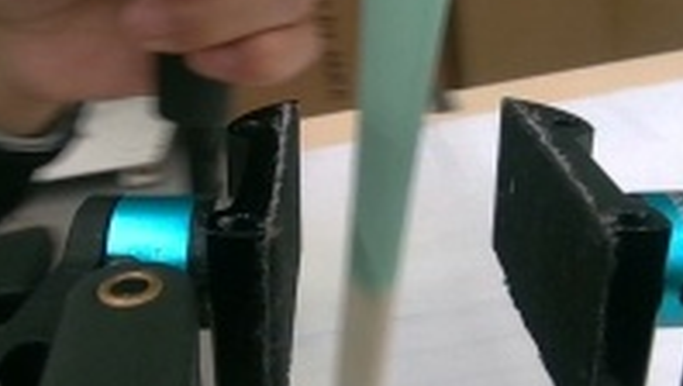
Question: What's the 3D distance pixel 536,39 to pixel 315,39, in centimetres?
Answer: 176.5 centimetres

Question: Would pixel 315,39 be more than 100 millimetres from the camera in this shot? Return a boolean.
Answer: true

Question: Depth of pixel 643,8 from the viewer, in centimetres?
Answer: 184.8 centimetres

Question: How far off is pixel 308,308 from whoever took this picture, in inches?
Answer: 14.4 inches

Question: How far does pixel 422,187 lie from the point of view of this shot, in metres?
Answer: 0.450 metres

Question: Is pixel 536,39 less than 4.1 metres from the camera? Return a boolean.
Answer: true

